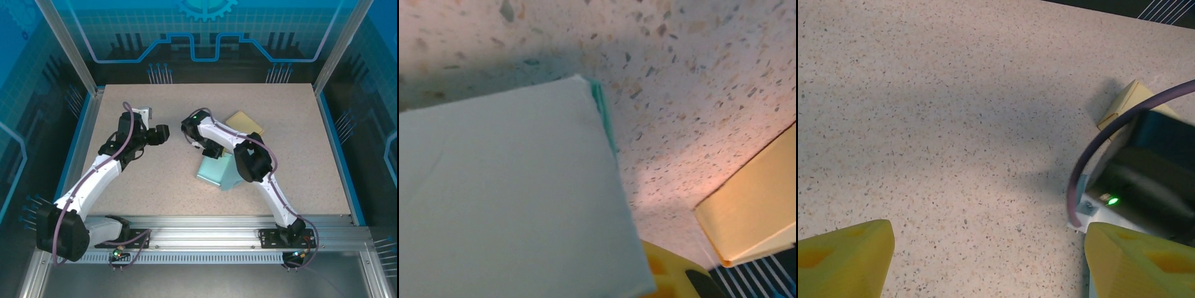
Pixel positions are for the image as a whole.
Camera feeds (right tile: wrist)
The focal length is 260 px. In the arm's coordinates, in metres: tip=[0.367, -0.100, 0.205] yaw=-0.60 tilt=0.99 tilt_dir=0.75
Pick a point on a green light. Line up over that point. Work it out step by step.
Green light: pixel (1112, 200)
Spot straight below the gripper: (929, 259)
Error right in the image ≈ 0.094 m
Error up in the image ≈ 0.029 m
Image right, in the arm's axes = (cos(yaw), sin(yaw)) = (cos(-0.60), sin(-0.60)) = (0.825, -0.565)
Image up, in the arm's axes = (-sin(yaw), cos(yaw)) = (0.565, 0.825)
Move = error right × image right + error up × image up = 0.094 × (0.825, -0.565) + 0.029 × (0.565, 0.825) = (0.094, -0.029) m
New position = tip + move = (0.367, -0.100) + (0.094, -0.029) = (0.461, -0.129) m
Distance to move = √(0.094² + (-0.029)²) = 0.098 m
Lined up to begin with (within 0.02 m)? 0.098 ≥ 0.02, so no
